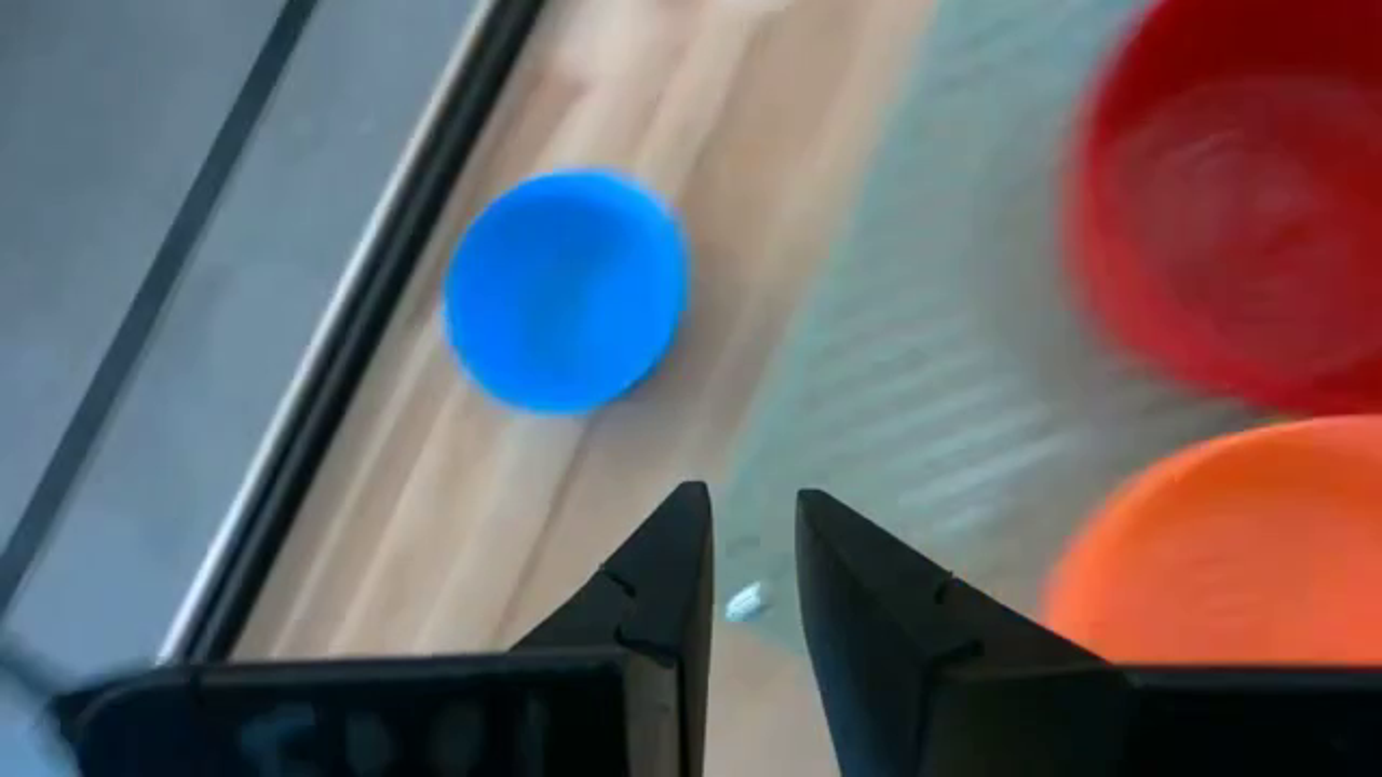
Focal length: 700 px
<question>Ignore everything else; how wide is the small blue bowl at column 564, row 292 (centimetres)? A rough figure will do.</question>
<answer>12 cm</answer>
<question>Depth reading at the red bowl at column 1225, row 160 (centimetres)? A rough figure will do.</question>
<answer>20 cm</answer>
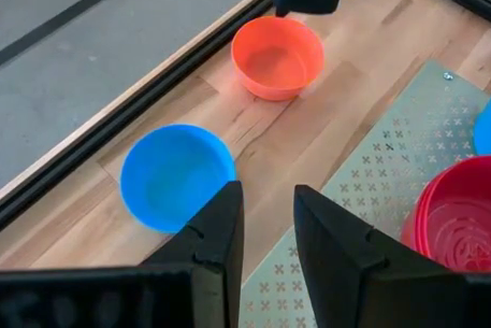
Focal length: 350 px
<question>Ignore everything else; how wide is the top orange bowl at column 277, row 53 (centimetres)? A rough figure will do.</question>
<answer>11 cm</answer>
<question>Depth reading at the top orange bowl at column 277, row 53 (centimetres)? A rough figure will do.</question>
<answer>49 cm</answer>
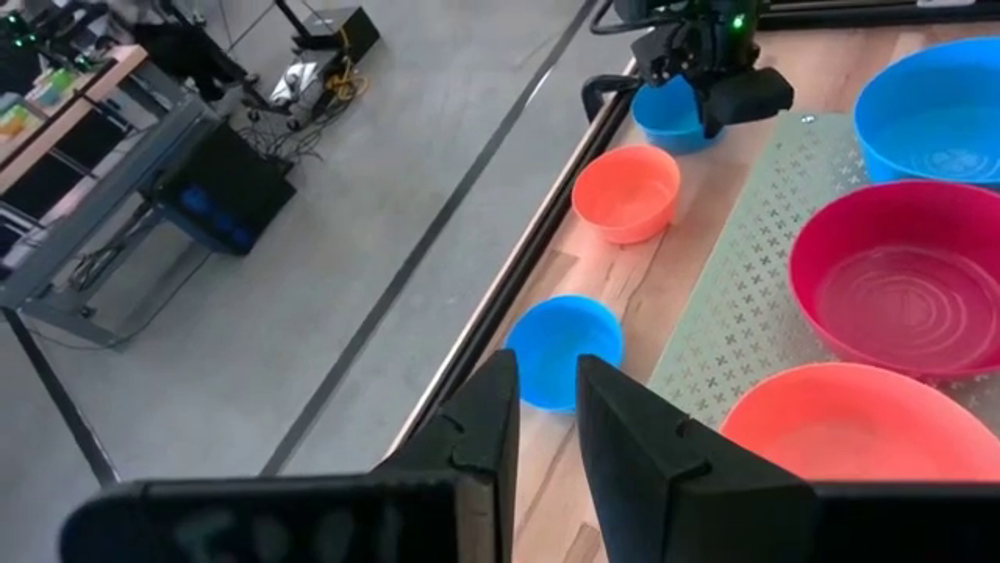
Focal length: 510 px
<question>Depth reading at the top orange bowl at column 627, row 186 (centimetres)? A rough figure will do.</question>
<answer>61 cm</answer>
